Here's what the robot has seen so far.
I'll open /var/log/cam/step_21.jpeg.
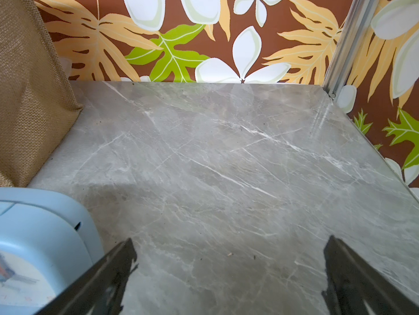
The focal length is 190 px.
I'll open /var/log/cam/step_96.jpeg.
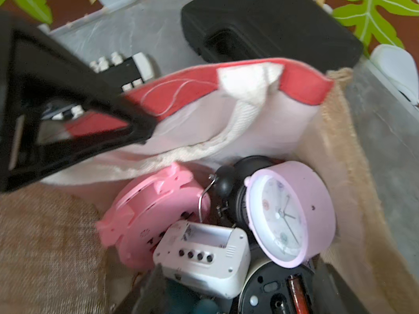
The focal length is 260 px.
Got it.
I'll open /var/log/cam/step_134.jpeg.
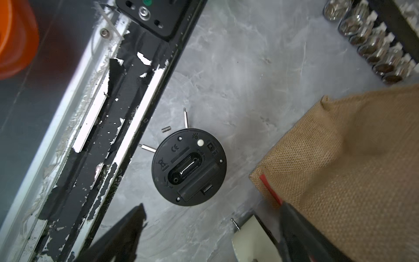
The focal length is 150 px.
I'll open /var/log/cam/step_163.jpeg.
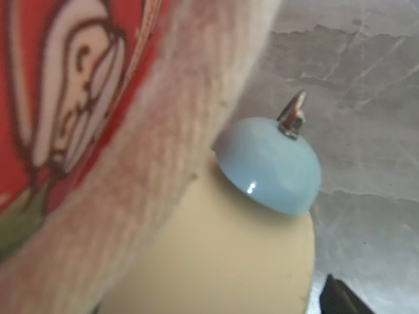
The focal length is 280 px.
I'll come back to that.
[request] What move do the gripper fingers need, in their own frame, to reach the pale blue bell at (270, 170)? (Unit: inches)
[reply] Right by 0.8 in; up by 1.8 in; forward by 0.2 in
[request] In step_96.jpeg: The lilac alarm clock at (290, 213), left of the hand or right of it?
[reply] Right
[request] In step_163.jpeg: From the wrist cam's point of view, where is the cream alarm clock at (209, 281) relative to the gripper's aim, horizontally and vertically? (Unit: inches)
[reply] Right by 0.1 in; up by 1.0 in
